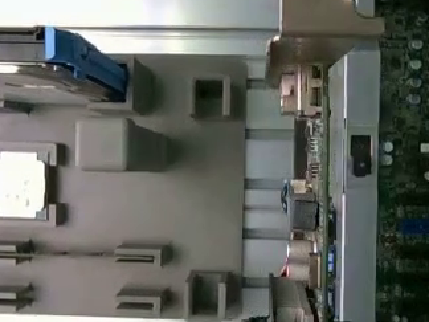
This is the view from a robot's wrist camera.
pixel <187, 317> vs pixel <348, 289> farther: pixel <187, 317>
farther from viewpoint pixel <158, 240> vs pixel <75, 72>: pixel <158, 240>
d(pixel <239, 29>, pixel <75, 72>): 0.165 meters
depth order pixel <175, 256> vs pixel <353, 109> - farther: pixel <175, 256>
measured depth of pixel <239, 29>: 0.417 meters
